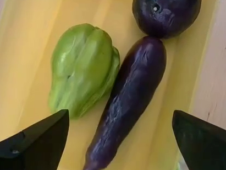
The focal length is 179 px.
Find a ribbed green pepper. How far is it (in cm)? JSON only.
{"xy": [83, 67], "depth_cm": 16.4}
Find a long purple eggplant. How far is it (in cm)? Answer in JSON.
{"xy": [130, 103], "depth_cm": 18.1}
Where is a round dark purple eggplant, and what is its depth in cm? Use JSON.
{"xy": [166, 8], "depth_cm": 16.5}
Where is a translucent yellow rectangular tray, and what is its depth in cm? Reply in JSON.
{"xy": [12, 67], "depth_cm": 23.1}
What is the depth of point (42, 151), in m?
0.07
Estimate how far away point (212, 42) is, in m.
0.21
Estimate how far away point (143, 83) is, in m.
0.18
